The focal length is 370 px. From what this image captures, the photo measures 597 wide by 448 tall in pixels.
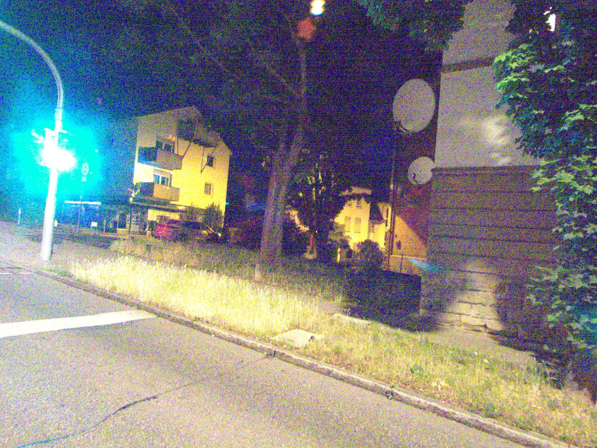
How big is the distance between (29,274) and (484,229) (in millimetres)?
9110

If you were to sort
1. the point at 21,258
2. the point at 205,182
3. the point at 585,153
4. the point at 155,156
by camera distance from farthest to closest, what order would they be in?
the point at 205,182, the point at 155,156, the point at 21,258, the point at 585,153

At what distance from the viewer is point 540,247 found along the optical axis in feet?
21.0

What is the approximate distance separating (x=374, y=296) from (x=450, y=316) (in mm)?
2463

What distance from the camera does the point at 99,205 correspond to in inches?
1244

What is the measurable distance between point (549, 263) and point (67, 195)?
1492 inches

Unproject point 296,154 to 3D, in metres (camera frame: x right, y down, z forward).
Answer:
(-0.05, -2.08, 11.61)

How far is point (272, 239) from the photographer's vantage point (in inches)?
474

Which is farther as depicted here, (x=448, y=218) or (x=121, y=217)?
(x=121, y=217)

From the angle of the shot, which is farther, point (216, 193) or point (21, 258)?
point (216, 193)

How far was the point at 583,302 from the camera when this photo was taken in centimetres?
387

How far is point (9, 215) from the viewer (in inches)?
952

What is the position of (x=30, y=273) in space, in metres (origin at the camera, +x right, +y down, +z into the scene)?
(-5.66, 1.01, 7.72)

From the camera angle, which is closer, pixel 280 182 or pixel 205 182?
pixel 280 182

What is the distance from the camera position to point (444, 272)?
713 cm

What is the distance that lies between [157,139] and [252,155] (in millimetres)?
12847

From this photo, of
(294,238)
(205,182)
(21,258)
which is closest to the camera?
(21,258)

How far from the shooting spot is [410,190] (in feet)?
70.2

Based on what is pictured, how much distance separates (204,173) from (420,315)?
31397 millimetres

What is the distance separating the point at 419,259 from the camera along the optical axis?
20.0 meters

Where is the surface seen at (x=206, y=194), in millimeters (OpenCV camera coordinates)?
(-9096, -2804, 36617)

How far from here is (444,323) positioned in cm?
702

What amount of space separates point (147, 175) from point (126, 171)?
63.7 inches
